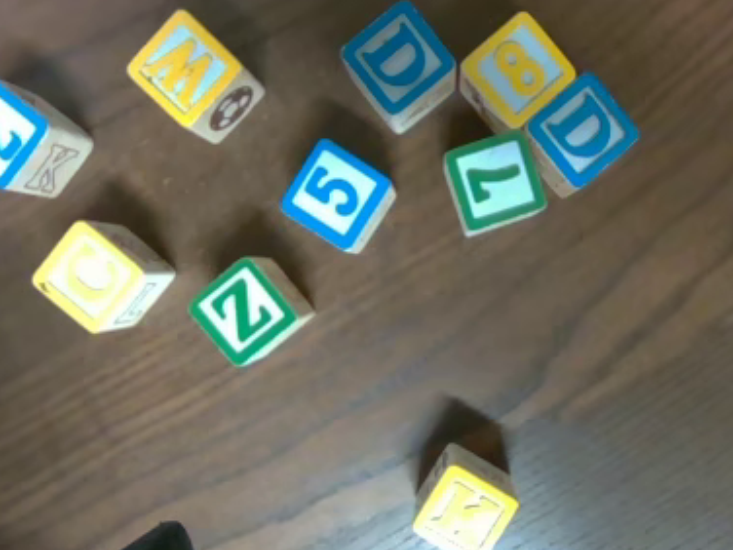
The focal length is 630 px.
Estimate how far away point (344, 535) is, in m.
0.267
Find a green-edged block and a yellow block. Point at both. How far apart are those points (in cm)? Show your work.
Green-edged block: at (490, 168), depth ≈ 22.6 cm
Yellow block: at (182, 67), depth ≈ 21.9 cm
Offset in the image plane ≈ 11.3 cm
Depth offset = 22.6 − 21.9 = 0.7 cm
Straight-line distance = √(offset in the image plane² + depth offset²) = √(11.3² + 0.7²) = 11.3 cm
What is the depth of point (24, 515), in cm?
26.3
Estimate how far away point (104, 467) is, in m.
0.262
